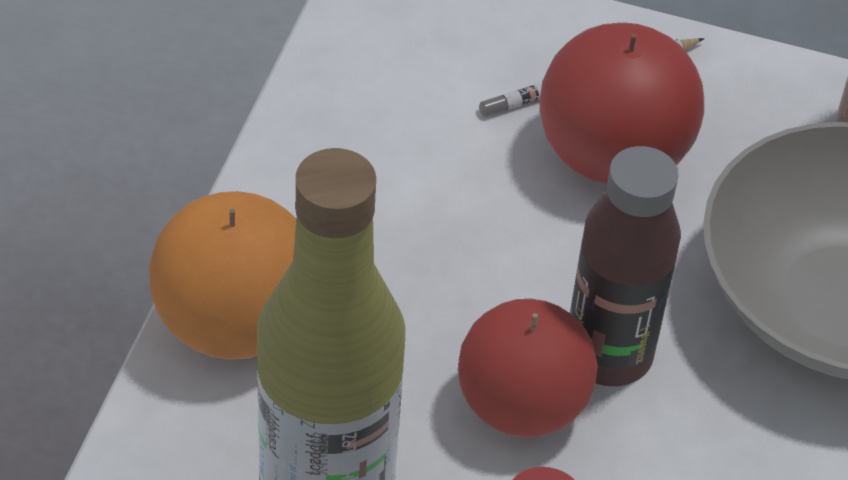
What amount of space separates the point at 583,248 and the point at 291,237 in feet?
0.44

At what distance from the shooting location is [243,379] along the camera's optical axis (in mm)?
1015

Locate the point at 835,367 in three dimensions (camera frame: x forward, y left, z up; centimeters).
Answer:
(98.2, -18.9, -5.8)

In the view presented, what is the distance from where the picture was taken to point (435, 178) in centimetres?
110.2

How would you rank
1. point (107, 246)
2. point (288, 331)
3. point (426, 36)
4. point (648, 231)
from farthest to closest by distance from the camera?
point (107, 246), point (426, 36), point (648, 231), point (288, 331)

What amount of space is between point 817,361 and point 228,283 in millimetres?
272

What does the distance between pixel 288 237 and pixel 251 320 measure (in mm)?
42

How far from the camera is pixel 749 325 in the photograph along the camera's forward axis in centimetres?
100.5

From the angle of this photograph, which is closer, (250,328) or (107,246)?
(250,328)

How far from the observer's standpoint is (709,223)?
3.383 feet

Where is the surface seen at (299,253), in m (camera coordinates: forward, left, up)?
(0.813, 0.047, -0.005)

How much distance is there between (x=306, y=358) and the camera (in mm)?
838

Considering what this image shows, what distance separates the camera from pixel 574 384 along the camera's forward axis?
96.7cm

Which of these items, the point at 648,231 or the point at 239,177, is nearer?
the point at 648,231

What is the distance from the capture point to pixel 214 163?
78.87 inches

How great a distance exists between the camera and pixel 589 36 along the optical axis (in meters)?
1.07

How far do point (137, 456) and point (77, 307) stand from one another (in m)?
0.92
